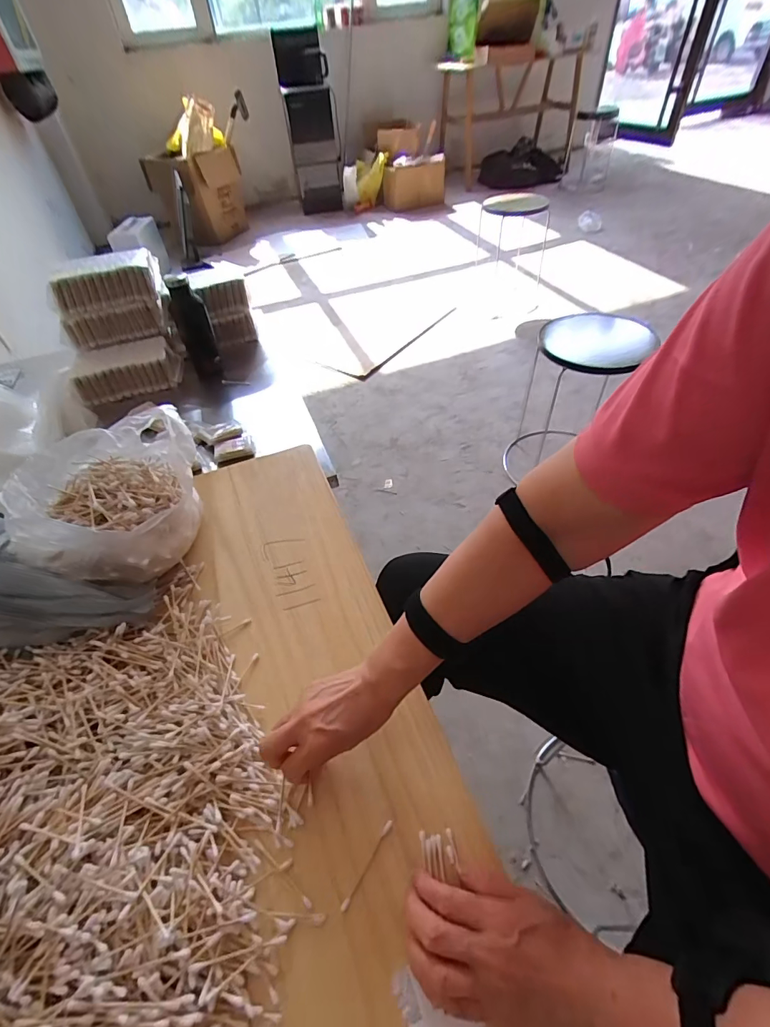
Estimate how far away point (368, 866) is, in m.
0.374
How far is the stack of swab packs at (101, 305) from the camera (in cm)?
100.5
